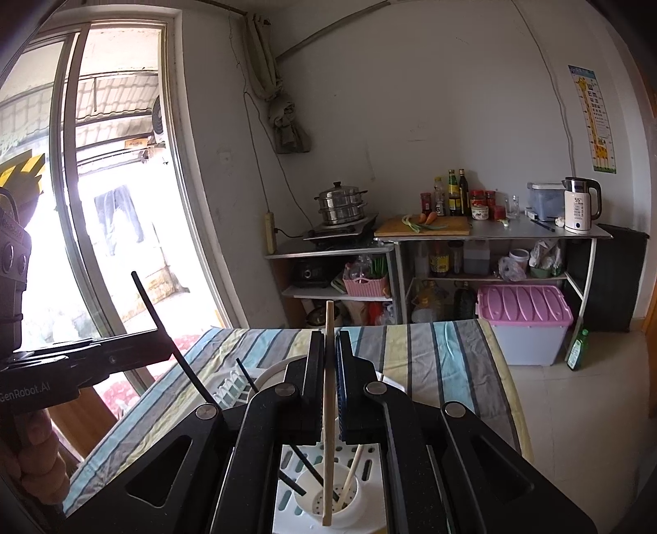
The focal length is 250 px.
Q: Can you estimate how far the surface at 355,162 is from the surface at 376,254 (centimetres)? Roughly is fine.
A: I get 65 centimetres.
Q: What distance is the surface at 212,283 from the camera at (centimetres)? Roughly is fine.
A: The camera is 125 centimetres from the surface at 212,283.
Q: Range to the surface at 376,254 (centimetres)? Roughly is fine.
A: Estimated at 122 centimetres.
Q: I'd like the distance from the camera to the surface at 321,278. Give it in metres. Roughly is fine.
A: Maybe 1.47 metres.
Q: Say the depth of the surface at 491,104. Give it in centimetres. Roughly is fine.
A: Somewhere near 93 centimetres.
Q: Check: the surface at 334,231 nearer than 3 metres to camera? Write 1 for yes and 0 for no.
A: 1
